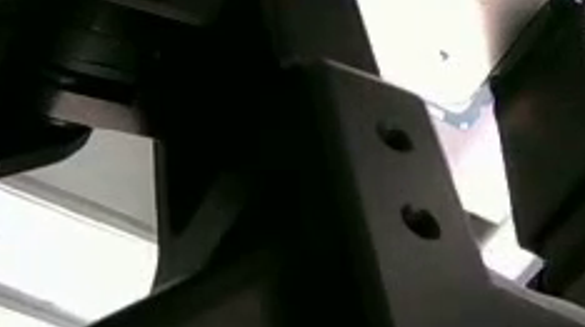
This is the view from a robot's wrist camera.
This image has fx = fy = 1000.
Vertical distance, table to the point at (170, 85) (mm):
88
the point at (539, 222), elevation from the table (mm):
79
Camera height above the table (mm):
181
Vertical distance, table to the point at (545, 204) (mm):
77
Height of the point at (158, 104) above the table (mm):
89
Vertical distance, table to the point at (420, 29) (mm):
47
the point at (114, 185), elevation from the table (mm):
0
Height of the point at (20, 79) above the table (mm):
93
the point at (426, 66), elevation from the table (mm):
48
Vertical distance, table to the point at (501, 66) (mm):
47
